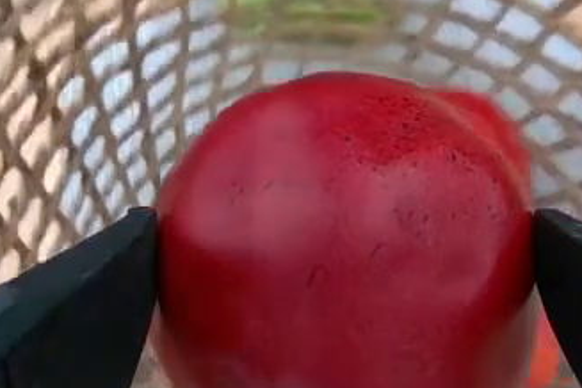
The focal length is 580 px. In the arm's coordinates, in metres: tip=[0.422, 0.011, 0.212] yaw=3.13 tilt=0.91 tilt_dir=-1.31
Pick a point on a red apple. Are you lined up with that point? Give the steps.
Red apple: at (347, 251)
Where the gripper would land, going straight down: (355, 228)
Offset right in the image ≈ 0.003 m
Offset up in the image ≈ -0.009 m
Image right, in the arm's axes = (cos(yaw), sin(yaw)) = (cos(3.13), sin(3.13)) = (-1.000, 0.012)
Image up, in the arm's axes = (-sin(yaw), cos(yaw)) = (-0.012, -1.000)
Move = offset right × image right + offset up × image up = 0.003 × (-1.000, 0.012) + (-0.009) × (-0.012, -1.000) = (-0.003, 0.009) m
Goal = tip + move = (0.422, 0.011) + (-0.003, 0.009) = (0.419, 0.020) m
Length of the move = √((-0.003)² + 0.009²) = 0.009 m
Lined up (within 0.02 m)? 0.009 < 0.02, so yes
